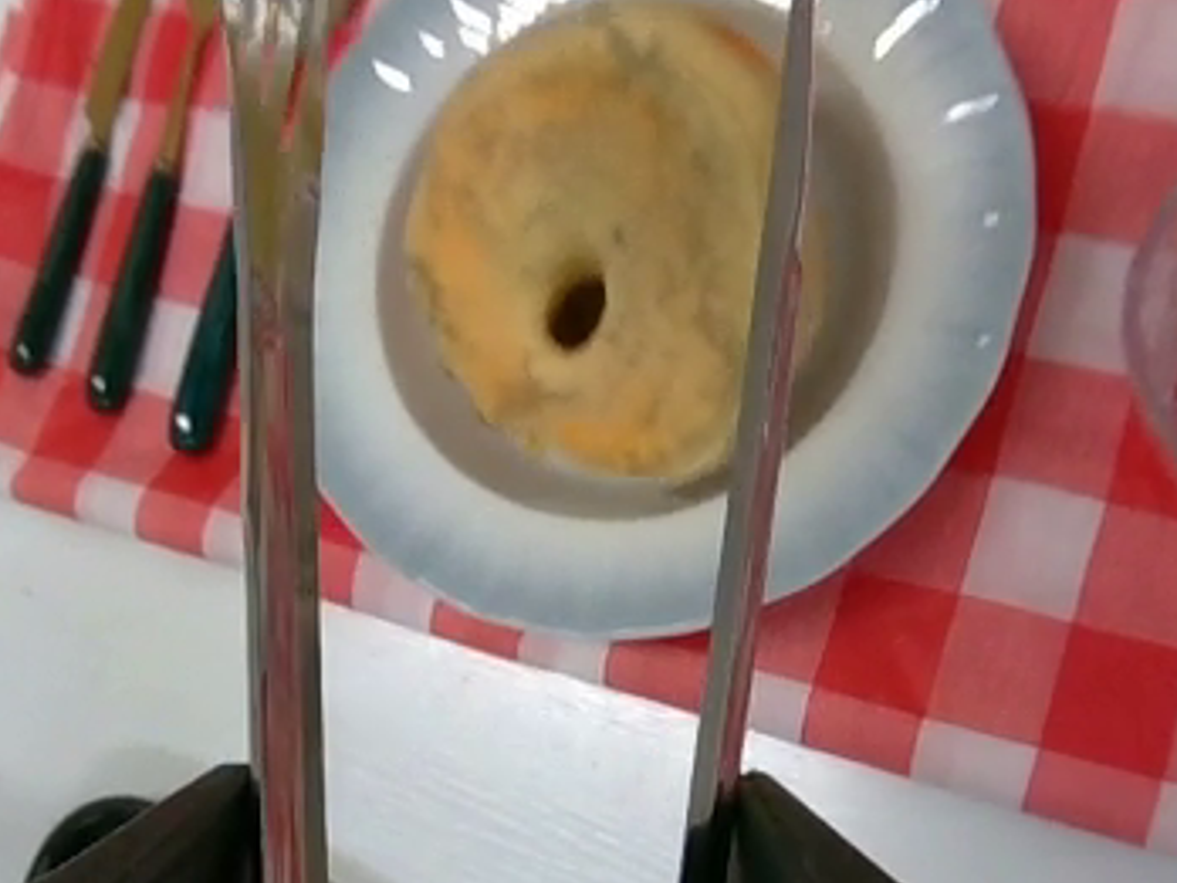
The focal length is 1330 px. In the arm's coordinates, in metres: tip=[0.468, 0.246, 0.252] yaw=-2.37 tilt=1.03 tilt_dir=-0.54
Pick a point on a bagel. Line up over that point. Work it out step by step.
Bagel: at (590, 191)
Where the gripper would land: (844, 786)
Offset right in the picture ≈ -0.042 m
Offset up in the picture ≈ 0.137 m
Picture right, in the arm's axes = (cos(yaw), sin(yaw)) = (cos(-2.37), sin(-2.37)) = (-0.717, -0.697)
Picture up, in the arm's axes = (-sin(yaw), cos(yaw)) = (0.697, -0.717)
Move = offset right · picture right + offset up · picture up = -0.042 · (-0.717, -0.697) + 0.137 · (0.697, -0.717) = (0.126, -0.069) m
New position = tip + move = (0.468, 0.246) + (0.126, -0.069) = (0.594, 0.177) m
Length of the move = √(0.126² + (-0.069)²) = 0.144 m
Already lined up (within 0.02 m)? 0.144 ≥ 0.02, so no
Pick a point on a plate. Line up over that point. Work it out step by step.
Plate: at (522, 539)
Where the gripper would land: (844, 786)
Offset right in the picture ≈ -0.077 m
Offset up in the picture ≈ 0.064 m
Picture right, in the arm's axes = (cos(yaw), sin(yaw)) = (cos(-2.37), sin(-2.37)) = (-0.717, -0.697)
Picture up, in the arm's axes = (-sin(yaw), cos(yaw)) = (0.697, -0.717)
Move = offset right · picture right + offset up · picture up = -0.077 · (-0.717, -0.697) + 0.064 · (0.697, -0.717) = (0.100, 0.008) m
New position = tip + move = (0.468, 0.246) + (0.100, 0.008) = (0.568, 0.254) m
Length of the move = √(0.100² + 0.008²) = 0.100 m
Already lined up (within 0.02 m)? 0.100 ≥ 0.02, so no
